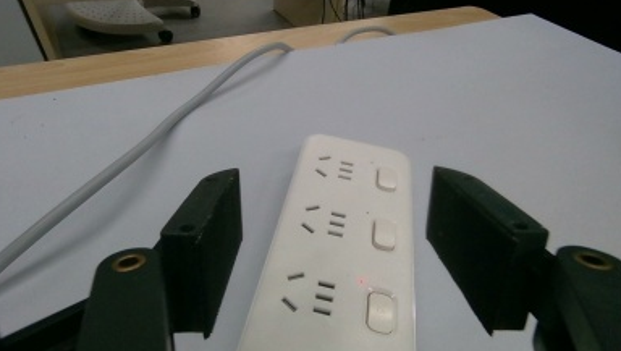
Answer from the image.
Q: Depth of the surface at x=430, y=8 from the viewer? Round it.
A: It's roughly 135 cm from the lens.
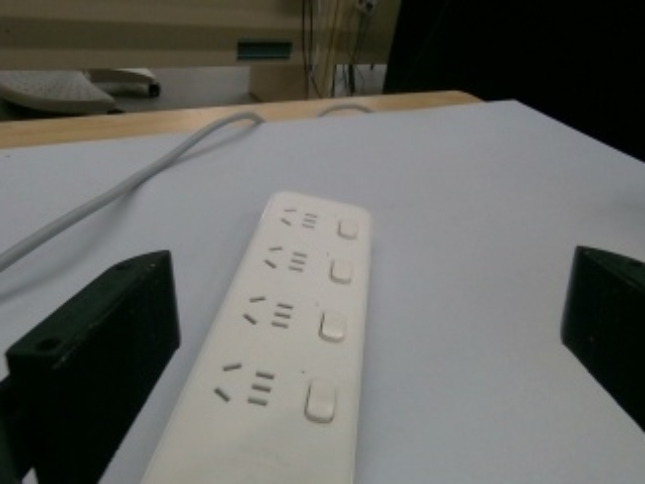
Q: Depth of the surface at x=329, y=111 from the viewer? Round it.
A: It's roughly 55 cm from the lens.
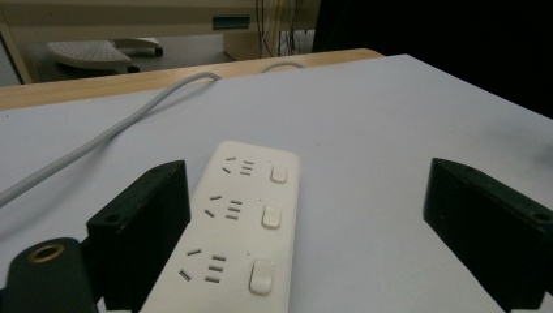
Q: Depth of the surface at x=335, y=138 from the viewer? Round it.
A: It's roughly 32 cm from the lens.
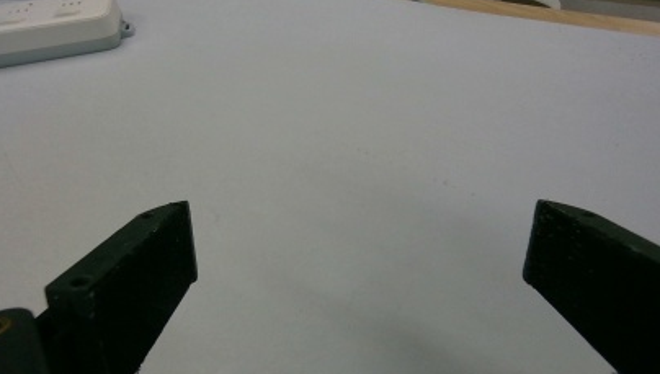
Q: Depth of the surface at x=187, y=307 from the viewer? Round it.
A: It's roughly 14 cm from the lens.
